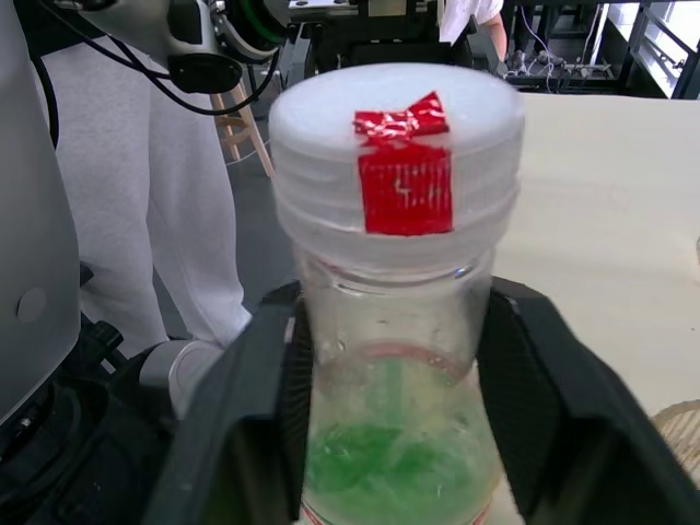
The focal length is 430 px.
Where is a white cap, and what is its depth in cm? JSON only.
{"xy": [317, 147], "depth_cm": 5.8}
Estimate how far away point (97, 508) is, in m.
0.293
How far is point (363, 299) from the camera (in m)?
0.071
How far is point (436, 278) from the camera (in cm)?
6.8
